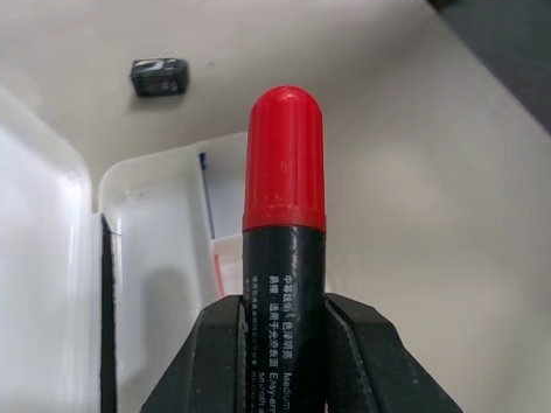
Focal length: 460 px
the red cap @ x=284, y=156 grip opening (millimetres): 17
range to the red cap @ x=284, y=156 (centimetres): 10
